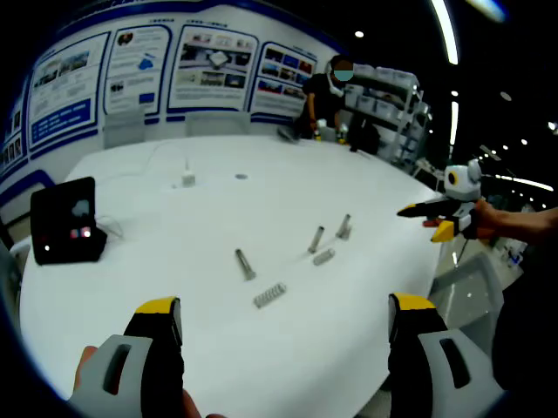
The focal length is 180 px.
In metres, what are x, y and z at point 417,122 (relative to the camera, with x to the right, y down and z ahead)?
(2.423, -1.634, 2.357)

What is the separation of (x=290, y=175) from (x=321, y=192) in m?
0.135

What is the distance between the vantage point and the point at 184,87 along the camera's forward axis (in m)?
1.434

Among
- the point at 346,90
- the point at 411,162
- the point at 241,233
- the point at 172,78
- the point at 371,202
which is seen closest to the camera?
the point at 241,233

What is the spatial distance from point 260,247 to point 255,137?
3.141 feet

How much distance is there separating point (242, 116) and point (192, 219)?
935 millimetres

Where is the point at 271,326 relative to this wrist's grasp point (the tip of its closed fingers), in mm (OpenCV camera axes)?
(-17, 92, 97)

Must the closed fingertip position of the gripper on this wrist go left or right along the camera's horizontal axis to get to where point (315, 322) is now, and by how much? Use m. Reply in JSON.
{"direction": "right", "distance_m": 0.044}

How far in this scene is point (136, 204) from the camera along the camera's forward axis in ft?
1.118

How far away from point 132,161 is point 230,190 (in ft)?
1.499

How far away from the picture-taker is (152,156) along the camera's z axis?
58.4 centimetres

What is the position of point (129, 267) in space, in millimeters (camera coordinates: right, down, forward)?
(-248, 89, 215)

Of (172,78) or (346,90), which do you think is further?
(346,90)

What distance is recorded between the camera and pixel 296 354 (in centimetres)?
18.3

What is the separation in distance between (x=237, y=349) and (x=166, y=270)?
0.531ft

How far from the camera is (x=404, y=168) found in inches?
112.70

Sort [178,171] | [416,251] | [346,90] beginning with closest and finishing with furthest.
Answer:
[416,251]
[178,171]
[346,90]

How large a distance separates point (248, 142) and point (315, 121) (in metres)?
0.776

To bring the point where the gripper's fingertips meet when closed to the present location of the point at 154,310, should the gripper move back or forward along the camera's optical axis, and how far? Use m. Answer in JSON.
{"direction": "back", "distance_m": 0.044}

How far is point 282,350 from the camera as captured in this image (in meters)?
0.186

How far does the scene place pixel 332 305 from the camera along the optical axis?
0.842ft

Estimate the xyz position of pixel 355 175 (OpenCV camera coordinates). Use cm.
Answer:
(36.6, -19.0, 86.0)

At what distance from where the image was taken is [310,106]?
1.412 metres

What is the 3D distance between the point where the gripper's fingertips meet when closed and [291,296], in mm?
160

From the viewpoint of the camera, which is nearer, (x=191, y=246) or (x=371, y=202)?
(x=191, y=246)

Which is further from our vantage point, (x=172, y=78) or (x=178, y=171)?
(x=172, y=78)

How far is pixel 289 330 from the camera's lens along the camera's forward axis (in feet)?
0.696
